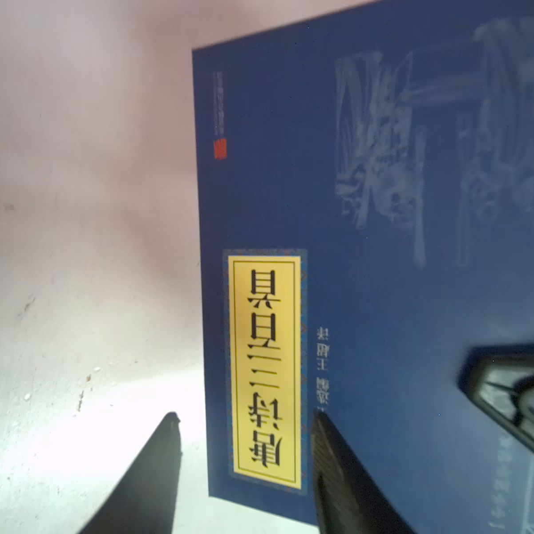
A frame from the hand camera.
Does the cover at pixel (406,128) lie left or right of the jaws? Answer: right
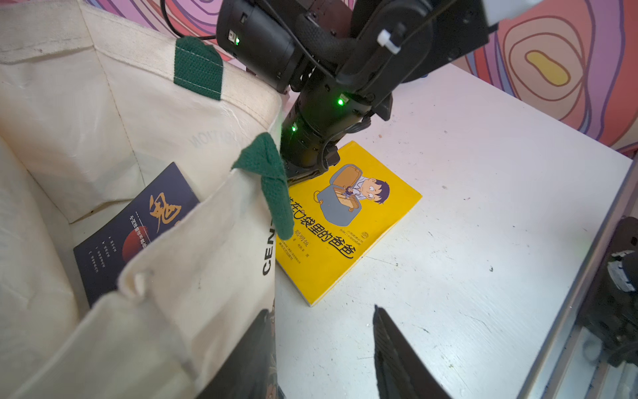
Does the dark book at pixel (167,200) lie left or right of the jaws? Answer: left
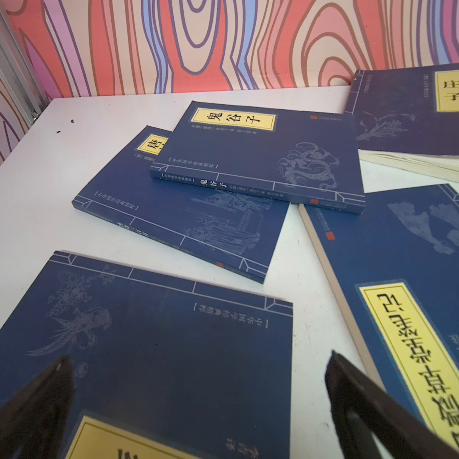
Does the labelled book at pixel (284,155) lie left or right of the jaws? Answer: right
